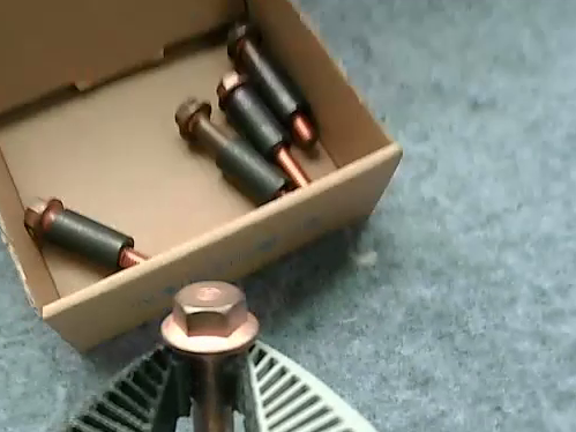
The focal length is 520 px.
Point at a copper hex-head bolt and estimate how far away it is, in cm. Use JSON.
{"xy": [279, 91], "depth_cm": 25.6}
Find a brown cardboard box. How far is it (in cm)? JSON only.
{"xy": [61, 86], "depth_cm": 26.6}
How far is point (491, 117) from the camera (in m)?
0.270
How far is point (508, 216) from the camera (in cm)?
25.0
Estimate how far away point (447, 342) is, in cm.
22.7
